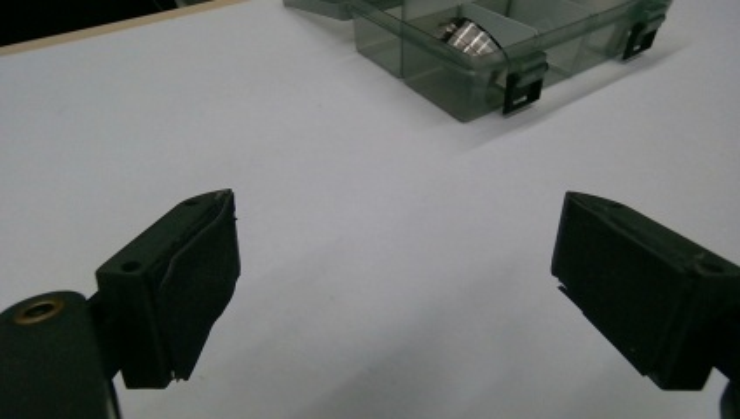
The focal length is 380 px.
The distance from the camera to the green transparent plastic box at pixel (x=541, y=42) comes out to 0.21 meters.
